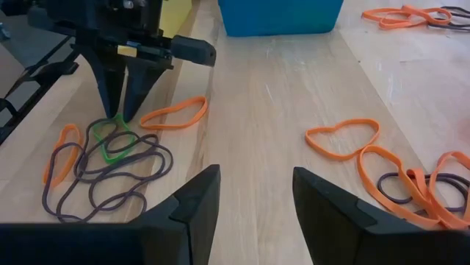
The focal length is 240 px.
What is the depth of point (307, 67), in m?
0.31
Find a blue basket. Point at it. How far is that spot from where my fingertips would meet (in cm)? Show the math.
Where the fingertips would meet: at (259, 174), depth ≈ 10.9 cm
Blue basket: at (255, 18), depth ≈ 35.0 cm
Ahead = object depth − fingertip depth = 35.0 − 10.9 = 24.1 cm
Right of the fingertips ≈ 1.8 cm
Down from the fingertips ≈ -18.9 cm
Total distance = √(ahead² + right² + down²) = √(24.1² + 1.8² + (-18.9)²) = 30.7 cm
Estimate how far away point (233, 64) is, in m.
0.33
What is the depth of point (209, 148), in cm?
23.0
